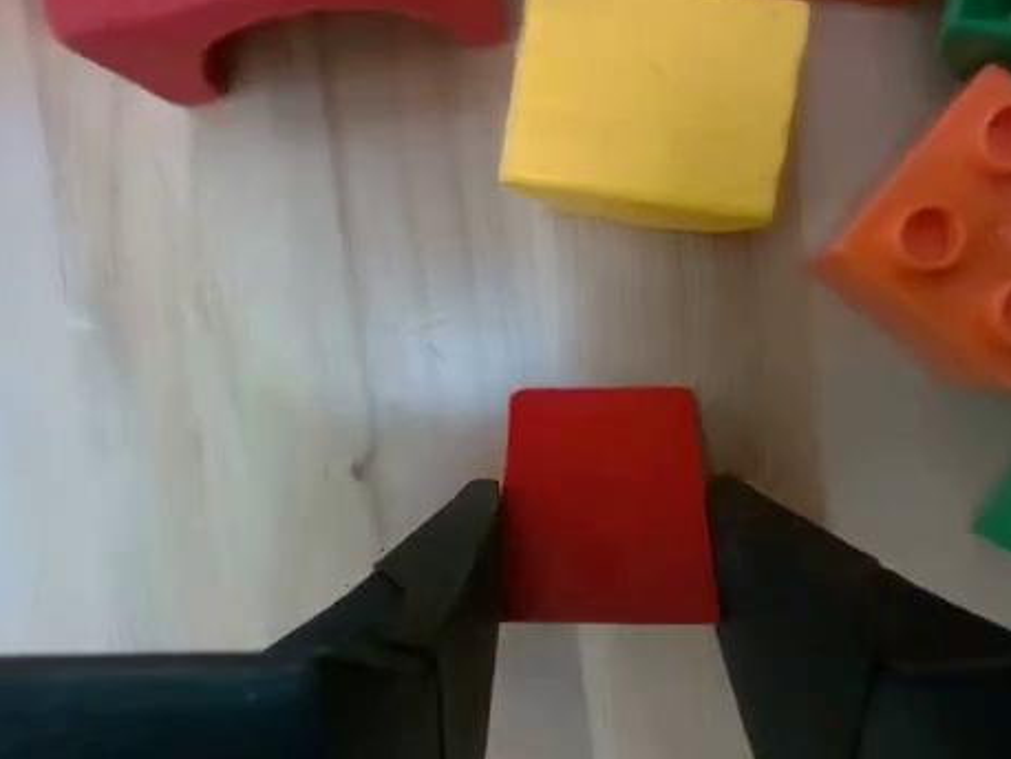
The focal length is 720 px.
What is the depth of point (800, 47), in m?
0.094
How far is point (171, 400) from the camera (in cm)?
13.0
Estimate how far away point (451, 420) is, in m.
0.124
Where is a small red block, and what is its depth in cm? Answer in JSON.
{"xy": [605, 479], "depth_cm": 10.3}
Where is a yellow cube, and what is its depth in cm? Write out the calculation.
Location: (654, 65)
Edges: (515, 82), (791, 123)
Span in pixels = √((791 − 515)² + (123 − 82)²) = 279 px
True span ≈ 3.7 cm
Distance from the camera = focal length × true span / span in pixels = 720 × 3.7 / 279 = 9.5 cm
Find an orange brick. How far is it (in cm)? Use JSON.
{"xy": [1003, 232], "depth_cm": 9.3}
